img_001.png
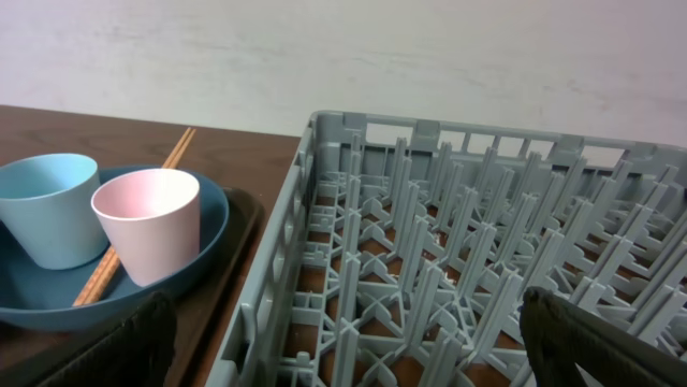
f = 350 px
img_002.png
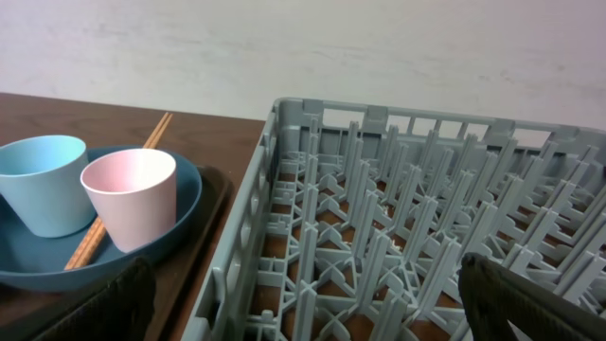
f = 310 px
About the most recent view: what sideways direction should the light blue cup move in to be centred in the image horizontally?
right
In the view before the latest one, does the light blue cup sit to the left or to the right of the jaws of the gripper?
left
